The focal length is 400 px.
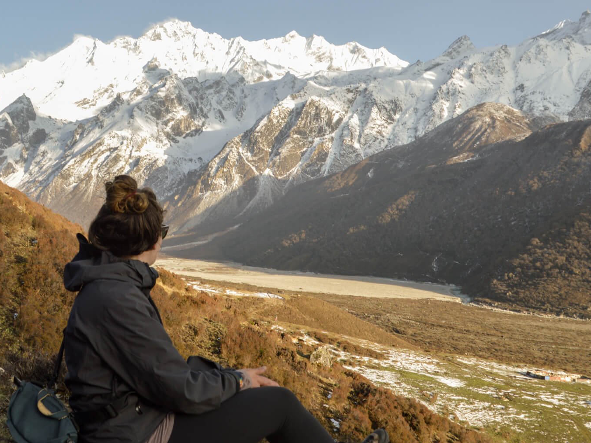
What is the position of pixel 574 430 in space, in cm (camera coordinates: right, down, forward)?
(698, 532, 1035)

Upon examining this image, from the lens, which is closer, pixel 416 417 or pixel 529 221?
pixel 416 417

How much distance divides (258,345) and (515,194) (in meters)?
83.9

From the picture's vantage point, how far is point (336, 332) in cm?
2164

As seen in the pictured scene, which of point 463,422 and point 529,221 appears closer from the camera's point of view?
point 463,422

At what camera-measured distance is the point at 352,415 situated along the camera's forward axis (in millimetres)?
6810

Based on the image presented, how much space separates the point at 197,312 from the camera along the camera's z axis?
10472mm

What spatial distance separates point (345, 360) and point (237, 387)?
1087 centimetres

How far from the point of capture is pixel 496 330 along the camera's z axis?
32.6 meters

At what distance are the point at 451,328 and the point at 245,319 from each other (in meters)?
23.8

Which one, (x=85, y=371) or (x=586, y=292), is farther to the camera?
(x=586, y=292)

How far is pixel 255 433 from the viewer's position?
101 inches

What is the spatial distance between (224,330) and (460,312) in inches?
1531

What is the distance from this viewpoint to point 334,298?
44.9m

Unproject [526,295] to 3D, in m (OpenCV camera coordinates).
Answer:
(28.40, 9.44, 51.54)

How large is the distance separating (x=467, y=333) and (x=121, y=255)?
105ft

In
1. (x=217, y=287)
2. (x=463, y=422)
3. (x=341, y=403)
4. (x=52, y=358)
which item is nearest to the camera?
(x=52, y=358)

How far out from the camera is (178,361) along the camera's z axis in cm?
224

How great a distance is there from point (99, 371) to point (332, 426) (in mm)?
5155

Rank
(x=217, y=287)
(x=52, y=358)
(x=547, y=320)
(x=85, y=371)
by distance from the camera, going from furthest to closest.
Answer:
(x=547, y=320)
(x=217, y=287)
(x=52, y=358)
(x=85, y=371)

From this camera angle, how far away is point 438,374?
13.6 m

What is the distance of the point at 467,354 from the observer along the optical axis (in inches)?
849

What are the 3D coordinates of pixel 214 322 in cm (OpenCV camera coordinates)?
(-212, 263, 1011)
